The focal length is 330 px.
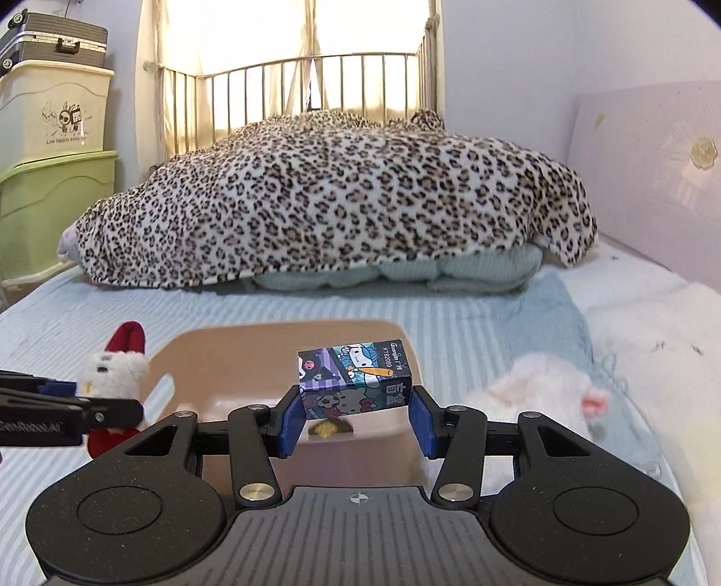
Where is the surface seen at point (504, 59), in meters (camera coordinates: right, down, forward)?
(0.588, -1.032, 0.963)

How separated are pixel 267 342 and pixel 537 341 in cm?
46.0

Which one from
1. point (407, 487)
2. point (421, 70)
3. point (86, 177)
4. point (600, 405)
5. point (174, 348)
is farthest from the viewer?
point (421, 70)

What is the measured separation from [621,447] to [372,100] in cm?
200.1

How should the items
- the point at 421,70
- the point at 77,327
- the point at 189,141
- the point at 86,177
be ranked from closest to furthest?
the point at 77,327 < the point at 86,177 < the point at 421,70 < the point at 189,141

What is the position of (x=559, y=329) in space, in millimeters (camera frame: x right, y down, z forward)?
(371, 23, 543)

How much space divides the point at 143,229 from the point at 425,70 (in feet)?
4.525

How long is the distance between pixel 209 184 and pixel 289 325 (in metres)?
0.533

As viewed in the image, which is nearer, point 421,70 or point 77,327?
point 77,327

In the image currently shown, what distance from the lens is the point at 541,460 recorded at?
0.064 m

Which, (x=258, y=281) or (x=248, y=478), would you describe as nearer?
(x=248, y=478)

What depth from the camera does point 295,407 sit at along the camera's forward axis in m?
0.118

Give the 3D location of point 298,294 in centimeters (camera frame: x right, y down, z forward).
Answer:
(-13.6, -5.0, 76.5)

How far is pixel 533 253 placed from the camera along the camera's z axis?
701 millimetres

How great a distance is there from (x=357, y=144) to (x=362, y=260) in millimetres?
278

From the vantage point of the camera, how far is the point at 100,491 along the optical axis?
4.6 centimetres

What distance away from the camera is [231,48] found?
1.530 meters

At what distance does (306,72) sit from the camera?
1621 millimetres

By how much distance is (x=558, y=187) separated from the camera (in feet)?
1.986

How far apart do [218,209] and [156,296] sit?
0.288m

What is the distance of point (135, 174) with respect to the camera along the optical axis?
1314 mm

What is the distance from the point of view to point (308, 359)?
0.138 meters

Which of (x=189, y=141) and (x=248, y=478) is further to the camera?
(x=189, y=141)
